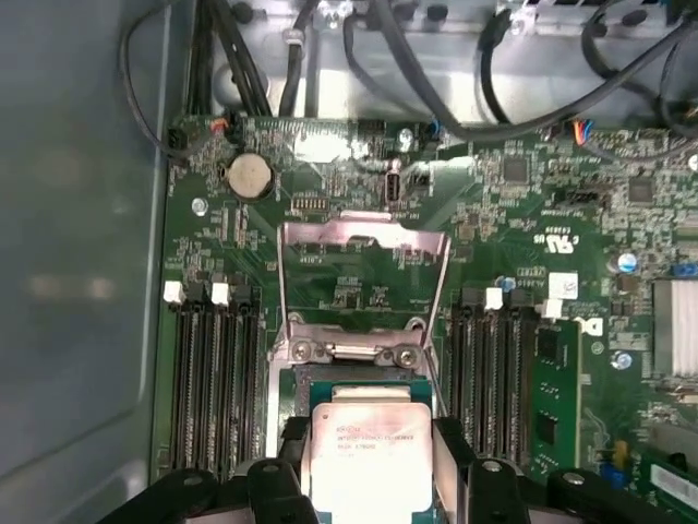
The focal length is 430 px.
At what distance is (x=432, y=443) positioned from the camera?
0.153 meters

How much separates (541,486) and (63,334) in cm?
14.8

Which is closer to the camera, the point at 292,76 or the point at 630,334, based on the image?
the point at 630,334

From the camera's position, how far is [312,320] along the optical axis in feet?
0.645

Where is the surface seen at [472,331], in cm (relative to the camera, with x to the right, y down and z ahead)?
(5.6, 2.9, 19.2)

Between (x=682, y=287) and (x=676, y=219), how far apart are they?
0.105 ft

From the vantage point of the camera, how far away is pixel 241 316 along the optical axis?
0.634 feet

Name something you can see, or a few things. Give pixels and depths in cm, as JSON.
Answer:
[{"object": "cpu cover", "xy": [364, 225], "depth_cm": 19.7}]

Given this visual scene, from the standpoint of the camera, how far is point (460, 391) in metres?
0.191

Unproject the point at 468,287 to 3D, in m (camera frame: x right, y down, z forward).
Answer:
(0.051, 0.009, 0.182)

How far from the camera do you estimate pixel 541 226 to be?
0.649ft

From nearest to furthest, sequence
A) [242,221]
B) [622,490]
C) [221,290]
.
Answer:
[622,490]
[221,290]
[242,221]

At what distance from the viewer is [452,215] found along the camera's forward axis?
0.652 feet

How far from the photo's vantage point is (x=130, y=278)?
17.8cm

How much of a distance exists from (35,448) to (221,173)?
12.4 cm

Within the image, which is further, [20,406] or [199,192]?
[199,192]

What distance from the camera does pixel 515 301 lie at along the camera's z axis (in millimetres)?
178

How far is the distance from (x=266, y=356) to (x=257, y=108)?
0.121m
